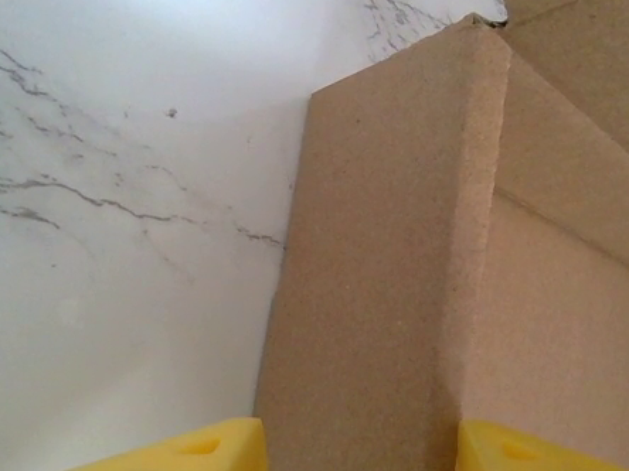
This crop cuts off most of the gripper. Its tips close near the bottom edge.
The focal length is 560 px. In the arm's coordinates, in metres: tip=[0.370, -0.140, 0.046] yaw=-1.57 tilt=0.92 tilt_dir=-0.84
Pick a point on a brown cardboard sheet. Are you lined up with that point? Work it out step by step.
Brown cardboard sheet: pixel (367, 341)
Going straight down, the gripper lands at: (243, 415)
Gap right in the picture: about 0.010 m
Gap up in the picture: about 0.018 m
Picture right, in the arm's axes = (cos(yaw), sin(yaw)) = (cos(-1.57), sin(-1.57)) = (0.001, -1.000)
Picture up, in the arm's axes = (-sin(yaw), cos(yaw)) = (1.000, 0.001)
Move = gap right * picture right + gap up * picture up = 0.010 * (0.001, -1.000) + 0.018 * (1.000, 0.001) = (0.018, -0.010) m
Target = tip + move = (0.370, -0.140) + (0.018, -0.010) = (0.388, -0.150) m
Distance to move = sqrt(0.018^2 + (-0.010)^2) = 0.021 m
Lined up (within 0.02 m)? 0.021 >= 0.02, so no
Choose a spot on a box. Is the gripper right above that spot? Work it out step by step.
Box: pixel (550, 235)
Going straight down, the gripper lands at: (243, 415)
Gap right in the picture: about 0.129 m
Gap up in the picture: about 0.051 m
Picture right, in the arm's axes = (cos(yaw), sin(yaw)) = (cos(-1.57), sin(-1.57)) = (0.001, -1.000)
Picture up, in the arm's axes = (-sin(yaw), cos(yaw)) = (1.000, 0.001)
Move = gap right * picture right + gap up * picture up = 0.129 * (0.001, -1.000) + 0.051 * (1.000, 0.001) = (0.051, -0.129) m
Target = tip + move = (0.370, -0.140) + (0.051, -0.129) = (0.421, -0.269) m
Distance to move = sqrt(0.051^2 + (-0.129)^2) = 0.139 m
Lined up (within 0.02 m)? 0.139 >= 0.02, so no
